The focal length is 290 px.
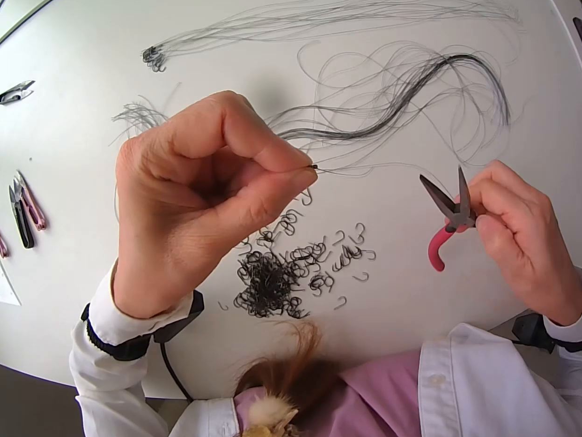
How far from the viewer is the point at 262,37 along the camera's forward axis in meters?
0.244

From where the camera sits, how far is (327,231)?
0.848 feet

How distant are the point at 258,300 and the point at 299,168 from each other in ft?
0.597

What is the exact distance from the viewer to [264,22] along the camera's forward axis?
24.1 centimetres

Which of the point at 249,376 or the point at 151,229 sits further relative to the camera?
the point at 249,376

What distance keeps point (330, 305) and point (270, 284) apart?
0.060m

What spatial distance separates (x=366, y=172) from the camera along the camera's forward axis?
254 mm

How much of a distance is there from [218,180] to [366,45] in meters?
0.221

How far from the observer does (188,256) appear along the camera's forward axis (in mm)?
108

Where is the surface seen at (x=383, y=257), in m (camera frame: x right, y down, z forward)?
(0.087, 0.037, 0.260)

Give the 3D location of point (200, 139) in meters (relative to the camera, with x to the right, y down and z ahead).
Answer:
(-0.031, -0.027, 0.092)

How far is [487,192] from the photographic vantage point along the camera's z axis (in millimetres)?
156

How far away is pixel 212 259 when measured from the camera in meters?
0.110

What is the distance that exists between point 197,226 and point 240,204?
0.019m

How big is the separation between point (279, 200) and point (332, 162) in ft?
0.503

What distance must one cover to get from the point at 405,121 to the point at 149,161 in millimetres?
236

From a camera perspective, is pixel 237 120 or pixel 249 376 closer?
pixel 237 120

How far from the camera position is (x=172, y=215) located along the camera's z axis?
0.105 meters

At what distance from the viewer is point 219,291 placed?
0.264 meters

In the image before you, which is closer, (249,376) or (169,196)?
(169,196)

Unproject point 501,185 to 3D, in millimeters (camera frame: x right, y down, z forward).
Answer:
(143, -19, 157)
